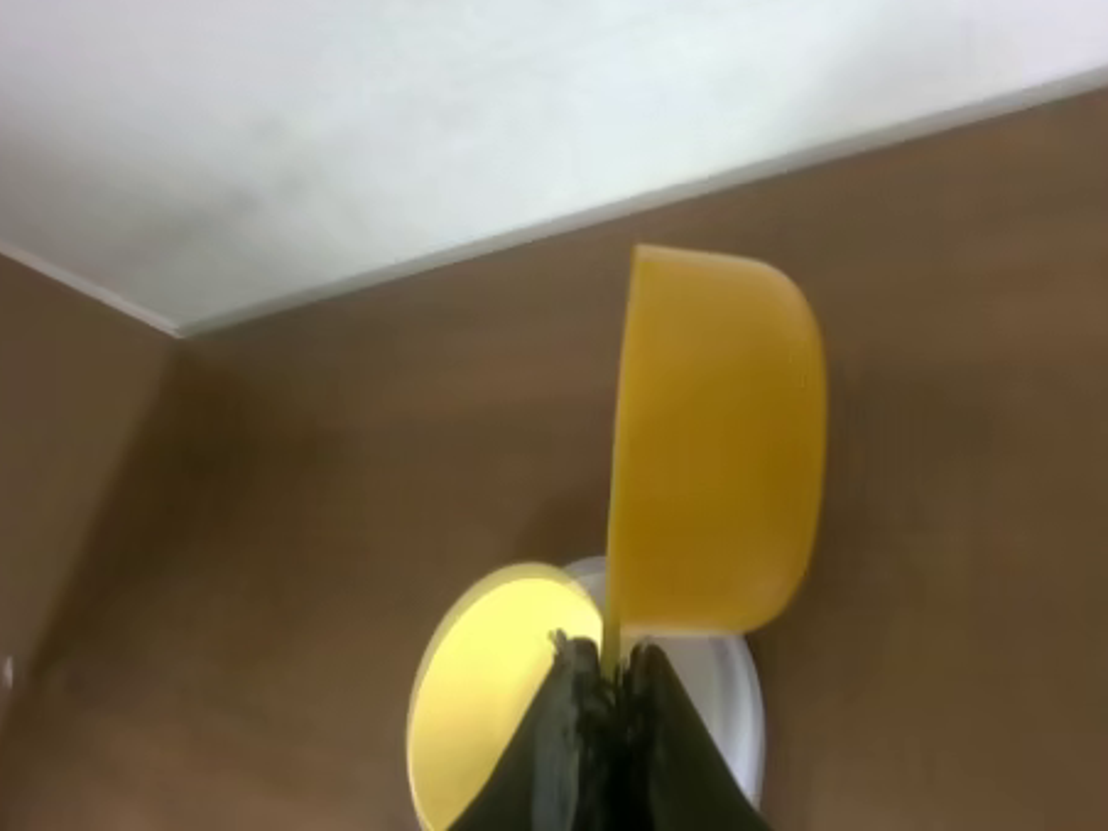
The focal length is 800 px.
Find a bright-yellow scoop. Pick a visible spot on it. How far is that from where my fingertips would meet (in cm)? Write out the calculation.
Where the fingertips would meet: pixel (621, 680), depth: about 9.5 cm
Bright-yellow scoop: pixel (719, 435), depth: about 9.4 cm
Forward = object depth - fingertip depth = 9.4 - 9.5 = -0.1 cm
Right of the fingertips: about 1.2 cm
Down from the fingertips: about -2.9 cm
Distance = sqrt(forward^2 + right^2 + down^2) = sqrt((-0.1)^2 + 1.2^2 + (-2.9)^2) = 3.1 cm
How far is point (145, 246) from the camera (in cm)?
80.4
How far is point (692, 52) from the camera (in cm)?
43.5
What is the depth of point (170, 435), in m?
0.888
